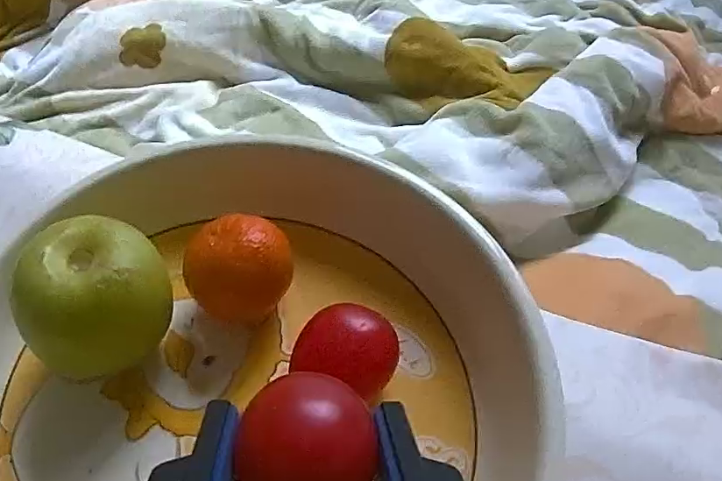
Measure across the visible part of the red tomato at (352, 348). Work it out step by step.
Real span ≈ 2.9 cm
Endpoints: (303, 328), (397, 368)
Apparent span = √((397 − 303)² + (368 − 328)²) = 102 px
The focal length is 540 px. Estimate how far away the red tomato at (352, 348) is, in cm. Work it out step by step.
Depth = focal length × real span / apparent span = 540 × 2.9 / 102 = 15.4 cm
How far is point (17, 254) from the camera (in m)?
0.180
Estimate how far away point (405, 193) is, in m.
0.175
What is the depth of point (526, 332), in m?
0.141
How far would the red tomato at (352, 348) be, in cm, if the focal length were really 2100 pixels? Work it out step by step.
Depth = focal length × real span / apparent span = 2100 × 2.9 / 102 = 59.7 cm
